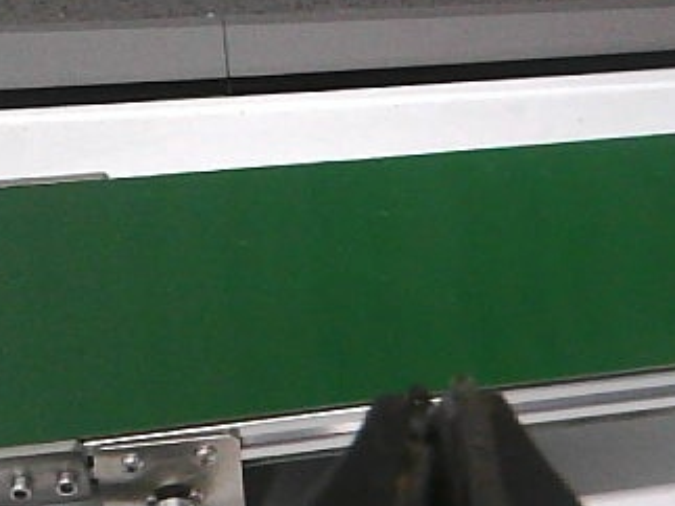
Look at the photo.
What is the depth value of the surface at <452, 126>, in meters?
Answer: Somewhere near 0.635 m.
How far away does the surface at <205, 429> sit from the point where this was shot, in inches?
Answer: Somewhere near 14.5 in.
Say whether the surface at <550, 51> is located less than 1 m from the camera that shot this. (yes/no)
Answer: yes
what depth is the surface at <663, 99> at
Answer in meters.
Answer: Its depth is about 0.654 m.
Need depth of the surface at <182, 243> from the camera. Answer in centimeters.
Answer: Approximately 44.5 cm.
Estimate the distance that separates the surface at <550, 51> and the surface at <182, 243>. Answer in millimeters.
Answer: Straight line: 338 mm.
